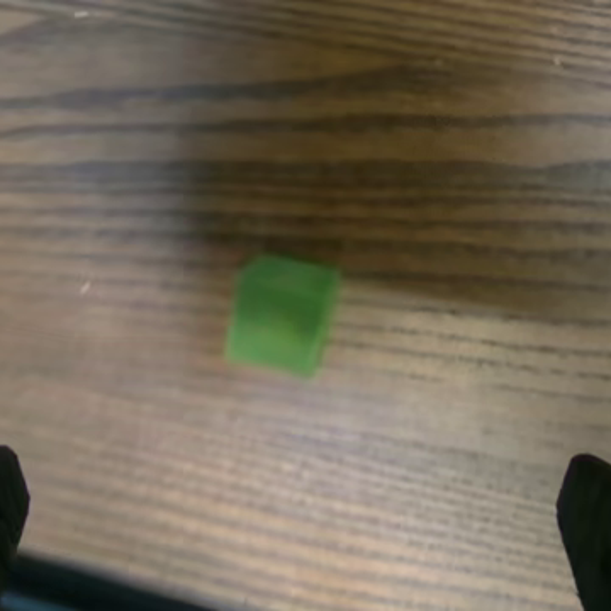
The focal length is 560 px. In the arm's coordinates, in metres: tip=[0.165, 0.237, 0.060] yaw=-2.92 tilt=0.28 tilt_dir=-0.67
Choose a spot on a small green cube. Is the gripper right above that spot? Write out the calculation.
Small green cube: at (284, 314)
Spot straight below the gripper: (340, 338)
Error right in the image ~ -0.013 m
Error up in the image ~ 0.015 m
Image right, in the arm's axes = (cos(yaw), sin(yaw)) = (cos(-2.92), sin(-2.92)) = (-0.976, -0.220)
Image up, in the arm's axes = (-sin(yaw), cos(yaw)) = (0.220, -0.976)
Move = error right * image right + error up * image up = -0.013 * (-0.976, -0.220) + 0.015 * (0.220, -0.976) = (0.016, -0.012) m
Goal = tip + move = (0.165, 0.237) + (0.016, -0.012) = (0.181, 0.225) m
Length of the move = sqrt(0.016**2 + (-0.012)**2) = 0.02000 m
Lined up (within 0.02 m)? 0.02000 >= 0.02, so no
